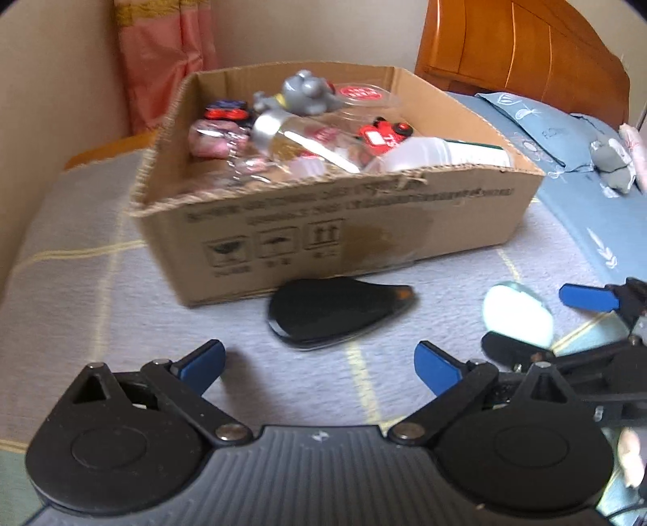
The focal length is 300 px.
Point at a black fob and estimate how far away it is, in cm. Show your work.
Pixel: (332, 312)
Endpoints: (339, 277), (342, 342)
Size in pixels = √((342 - 339)² + (342 - 277)²) = 65 px
True size ≈ 3.8 cm
Distance = focal length · true size / size in pixels = 300 · 3.8 / 65 = 17.5 cm
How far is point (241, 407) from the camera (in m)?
0.138
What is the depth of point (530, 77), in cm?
80.4
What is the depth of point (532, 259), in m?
0.221
